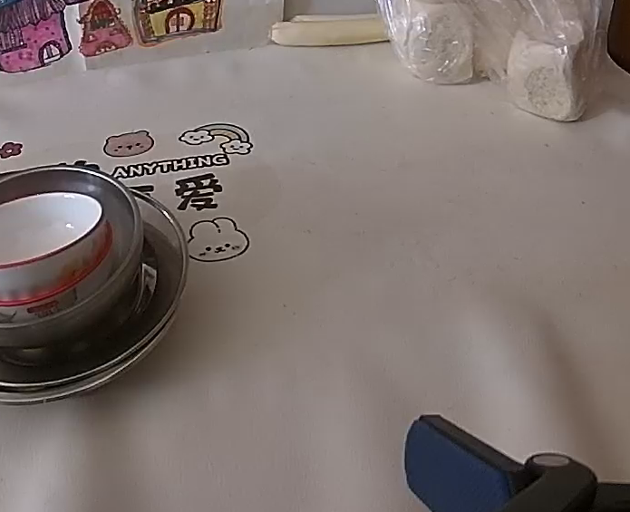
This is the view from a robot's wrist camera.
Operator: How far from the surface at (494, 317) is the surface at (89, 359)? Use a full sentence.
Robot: As the crow flies, the surface at (89, 359) to the surface at (494, 317) is 23.4 cm.
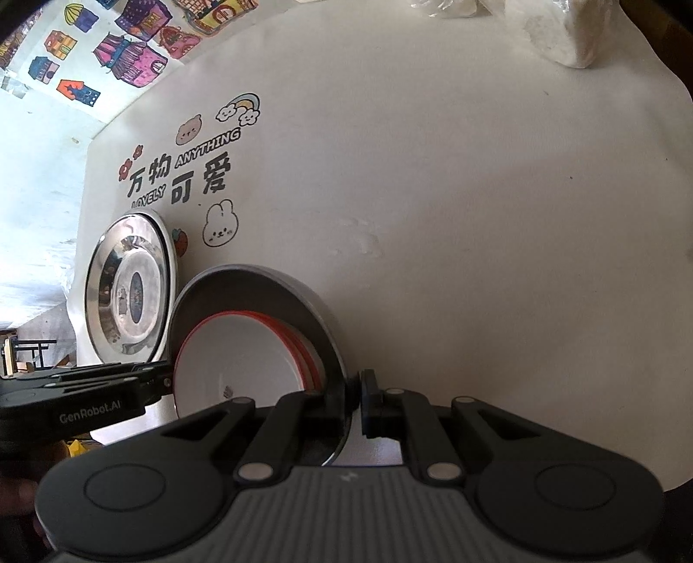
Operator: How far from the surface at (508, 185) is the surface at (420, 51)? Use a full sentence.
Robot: As the crow flies, the surface at (420, 51) to the surface at (508, 185) is 13.7 cm.
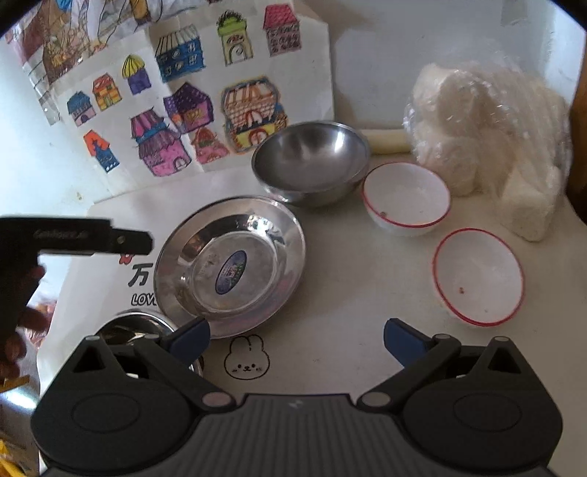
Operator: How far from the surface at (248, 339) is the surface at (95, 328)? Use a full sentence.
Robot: As the crow flies, the surface at (95, 328) to the surface at (248, 339) is 20.6 cm.
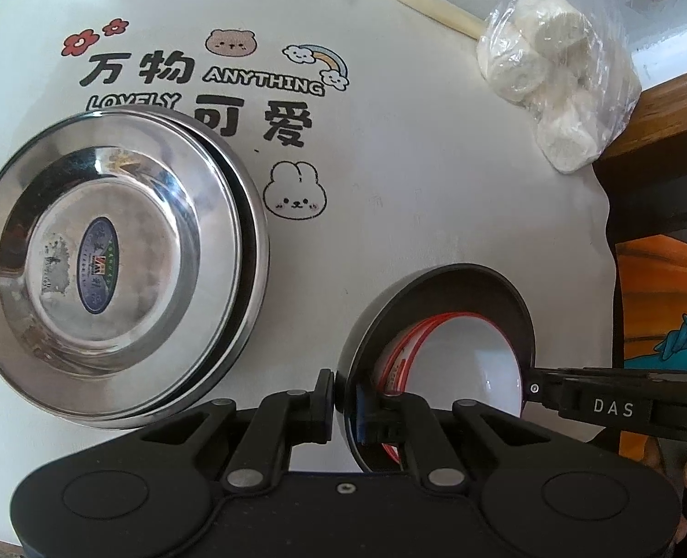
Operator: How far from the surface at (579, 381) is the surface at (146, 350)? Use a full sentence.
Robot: As the crow flies, the surface at (146, 350) to the surface at (579, 381) is 21.1 cm.
